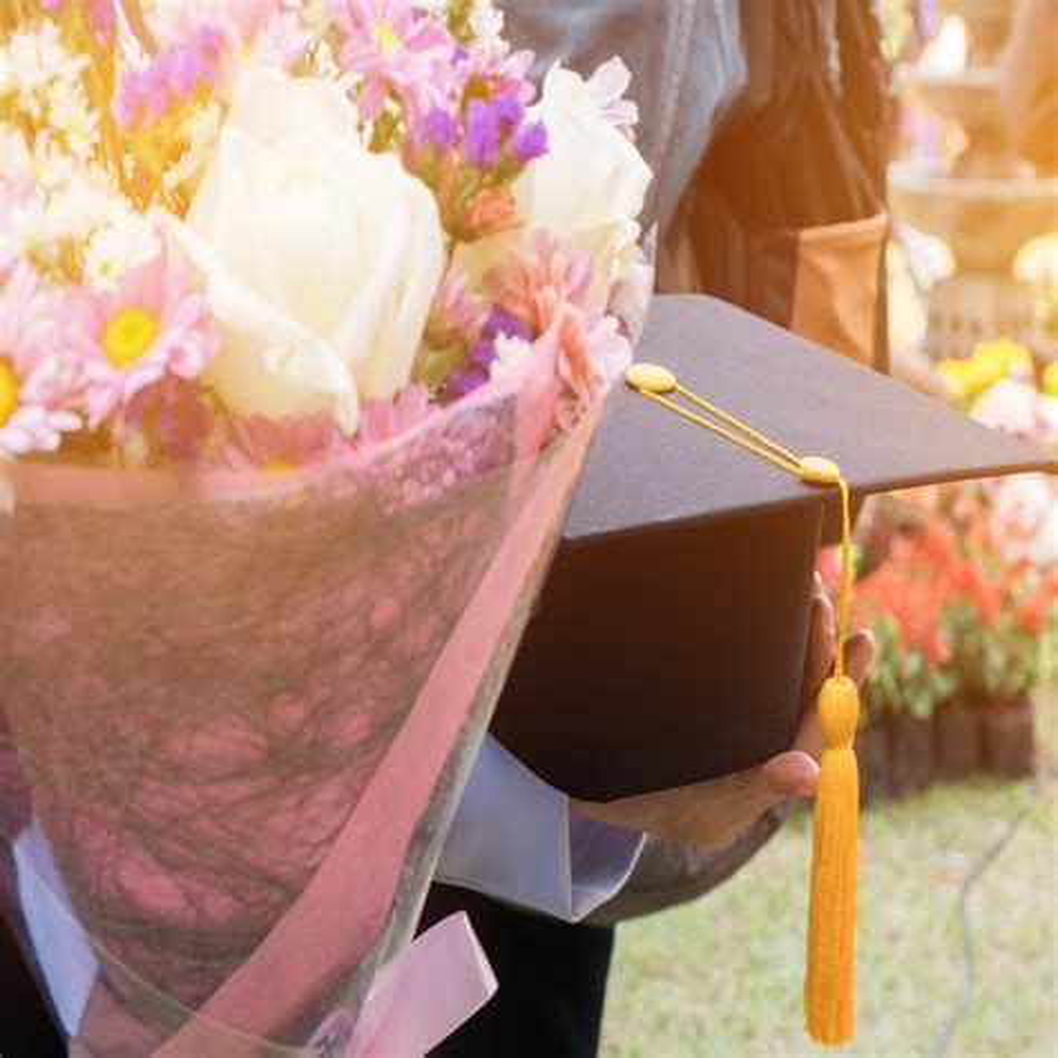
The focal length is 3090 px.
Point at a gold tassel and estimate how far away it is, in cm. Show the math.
Position in the image: (833, 719)
Endpoints: (746, 425), (847, 1041)
Size in pixels = √((847 - 746)² + (1041 - 425)²) = 624 px
Real size ≈ 21.1 cm
Distance = focal length · real size / size in pixels = 3090 · 21.1 / 624 = 104.5 cm
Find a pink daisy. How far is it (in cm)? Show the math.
Position in the image: (139, 335)
Endpoints: (85, 389), (190, 284)
Size in pixels = √((190 - 85)² + (389 - 284)²) = 148 px
Real size ≈ 3.6 cm
Distance = focal length · real size / size in pixels = 3090 · 3.6 / 148 = 75.2 cm
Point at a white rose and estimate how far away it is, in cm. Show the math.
Position in the image: (309, 255)
Endpoints: (277, 72), (349, 429)
Size in pixels = √((349 - 277)² + (429 - 72)²) = 364 px
Real size ≈ 9.1 cm
Distance = focal length · real size / size in pixels = 3090 · 9.1 / 364 = 77.2 cm
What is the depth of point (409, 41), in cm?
80.3
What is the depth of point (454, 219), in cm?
79.7
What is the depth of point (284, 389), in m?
0.765
